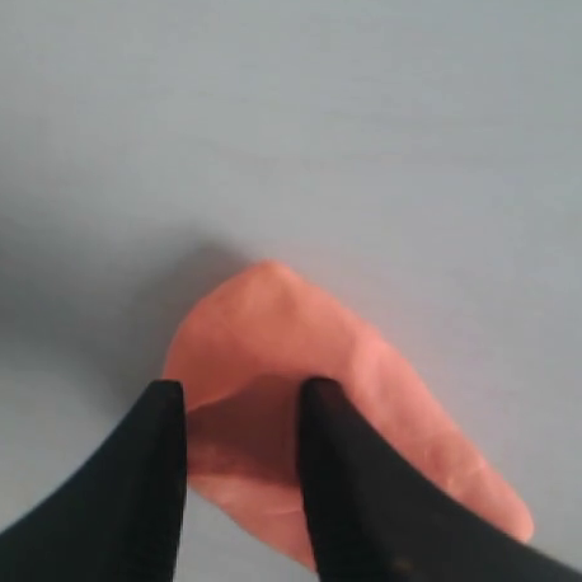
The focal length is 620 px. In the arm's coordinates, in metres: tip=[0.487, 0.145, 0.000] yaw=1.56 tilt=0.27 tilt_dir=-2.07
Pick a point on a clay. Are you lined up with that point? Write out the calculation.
Clay: pixel (268, 333)
Spot straight below the gripper: (245, 428)
Offset right in the image: about 0.004 m
Offset up in the image: about 0.018 m
Image right, in the arm's axes = (cos(yaw), sin(yaw)) = (cos(1.56), sin(1.56)) = (0.011, 1.000)
Image up, in the arm's axes = (-sin(yaw), cos(yaw)) = (-1.000, 0.011)
Move = offset right * image right + offset up * image up = 0.004 * (0.011, 1.000) + 0.018 * (-1.000, 0.011) = (-0.018, 0.004) m
Goal = tip + move = (0.487, 0.145) + (-0.018, 0.004) = (0.469, 0.149) m
Length of the move = sqrt((-0.018)^2 + 0.004^2) = 0.018 m
Lined up (within 0.02 m)? 0.018 < 0.02, so yes
